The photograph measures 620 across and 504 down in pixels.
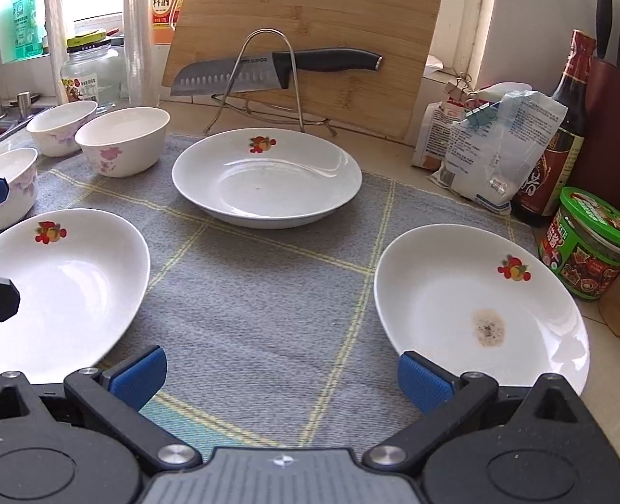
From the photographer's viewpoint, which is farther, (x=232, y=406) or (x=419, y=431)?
(x=232, y=406)

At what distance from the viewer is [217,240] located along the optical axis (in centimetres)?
29.7

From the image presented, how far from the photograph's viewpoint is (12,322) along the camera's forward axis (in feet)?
0.64

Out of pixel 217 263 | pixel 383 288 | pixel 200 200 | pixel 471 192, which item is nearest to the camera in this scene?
pixel 383 288

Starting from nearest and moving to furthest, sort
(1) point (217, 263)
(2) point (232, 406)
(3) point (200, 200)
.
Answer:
(2) point (232, 406) < (1) point (217, 263) < (3) point (200, 200)

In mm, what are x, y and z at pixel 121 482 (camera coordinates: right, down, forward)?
(-29, 36, 42)

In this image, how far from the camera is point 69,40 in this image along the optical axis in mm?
423

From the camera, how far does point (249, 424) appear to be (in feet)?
0.60

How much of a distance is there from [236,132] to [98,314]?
261mm

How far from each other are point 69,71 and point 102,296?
1.571 feet

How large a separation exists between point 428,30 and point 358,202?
220 millimetres

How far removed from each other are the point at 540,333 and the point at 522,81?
1.107 feet

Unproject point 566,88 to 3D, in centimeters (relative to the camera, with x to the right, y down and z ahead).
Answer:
(28.8, -18.3, 29.0)

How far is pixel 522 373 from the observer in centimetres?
22.2

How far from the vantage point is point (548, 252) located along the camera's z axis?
12.43 inches

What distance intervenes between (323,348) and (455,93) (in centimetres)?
36.2

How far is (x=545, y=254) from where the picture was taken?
1.053ft

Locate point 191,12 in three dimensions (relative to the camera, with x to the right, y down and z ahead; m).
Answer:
(-0.164, -0.351, 0.413)

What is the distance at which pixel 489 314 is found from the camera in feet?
0.87

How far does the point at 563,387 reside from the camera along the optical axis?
0.238ft

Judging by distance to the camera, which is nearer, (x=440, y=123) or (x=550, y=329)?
(x=550, y=329)

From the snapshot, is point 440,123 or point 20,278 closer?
point 20,278

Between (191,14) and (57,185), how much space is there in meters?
0.30
